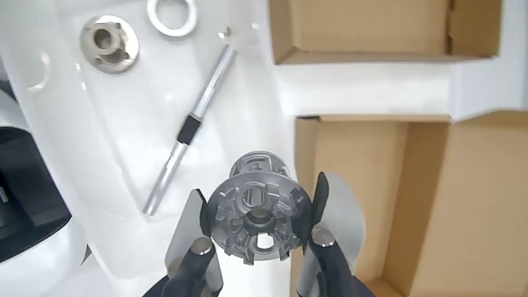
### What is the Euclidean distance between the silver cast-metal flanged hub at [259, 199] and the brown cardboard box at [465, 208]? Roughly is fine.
14in

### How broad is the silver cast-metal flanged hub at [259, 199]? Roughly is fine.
2in

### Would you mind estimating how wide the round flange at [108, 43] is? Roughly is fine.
2in

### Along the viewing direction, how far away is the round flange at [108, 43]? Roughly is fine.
8in

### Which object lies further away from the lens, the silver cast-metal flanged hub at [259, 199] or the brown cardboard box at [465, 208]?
the brown cardboard box

